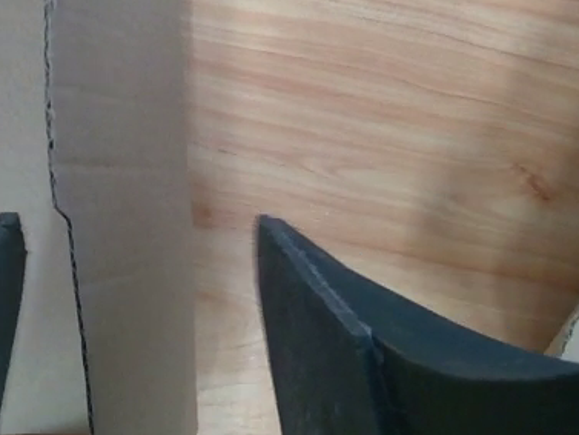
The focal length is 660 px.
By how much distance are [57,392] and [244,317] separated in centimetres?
5.8

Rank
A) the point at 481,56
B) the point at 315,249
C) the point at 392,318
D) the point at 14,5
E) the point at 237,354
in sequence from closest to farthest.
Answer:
the point at 392,318
the point at 315,249
the point at 14,5
the point at 237,354
the point at 481,56

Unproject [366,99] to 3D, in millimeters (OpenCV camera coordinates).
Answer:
(23, -36, 208)

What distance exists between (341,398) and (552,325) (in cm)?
15.1

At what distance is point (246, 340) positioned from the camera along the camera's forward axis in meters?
0.20

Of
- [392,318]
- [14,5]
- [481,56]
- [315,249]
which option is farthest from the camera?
[481,56]

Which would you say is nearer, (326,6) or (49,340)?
(49,340)

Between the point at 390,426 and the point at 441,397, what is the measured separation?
0.59 inches

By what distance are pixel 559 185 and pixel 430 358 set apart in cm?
16.9

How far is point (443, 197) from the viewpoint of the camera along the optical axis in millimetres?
216

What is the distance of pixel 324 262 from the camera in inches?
4.55

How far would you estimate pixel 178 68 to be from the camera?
18.4cm

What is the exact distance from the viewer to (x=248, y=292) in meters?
0.20

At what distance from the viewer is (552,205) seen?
22.7cm

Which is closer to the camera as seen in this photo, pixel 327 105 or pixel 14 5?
pixel 14 5

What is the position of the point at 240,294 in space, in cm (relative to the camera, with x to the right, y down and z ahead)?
(-1.5, 2.2, 19.8)

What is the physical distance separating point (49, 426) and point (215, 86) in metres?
0.11

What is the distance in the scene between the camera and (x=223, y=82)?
0.20 meters

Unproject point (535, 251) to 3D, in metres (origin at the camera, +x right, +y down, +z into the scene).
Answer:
(0.074, 0.009, 0.226)

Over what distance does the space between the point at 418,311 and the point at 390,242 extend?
4.50 inches

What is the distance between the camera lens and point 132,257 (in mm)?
147

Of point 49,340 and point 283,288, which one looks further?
point 49,340

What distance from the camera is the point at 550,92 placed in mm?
227
